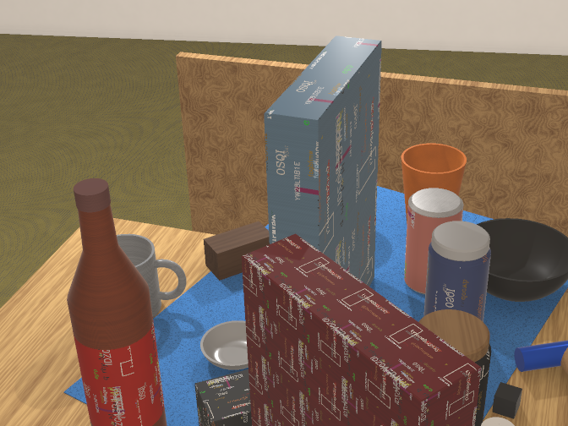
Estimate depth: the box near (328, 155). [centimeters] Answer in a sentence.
The depth of the box near (328, 155) is 86.7 cm.
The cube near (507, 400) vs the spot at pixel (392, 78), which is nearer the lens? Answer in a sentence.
Depth-wise, of the cube near (507, 400) and the spot at pixel (392, 78), the nearer is the cube near (507, 400).
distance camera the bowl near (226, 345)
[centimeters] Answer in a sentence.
From where the picture was taken, the bowl near (226, 345) is about 104.2 cm away.
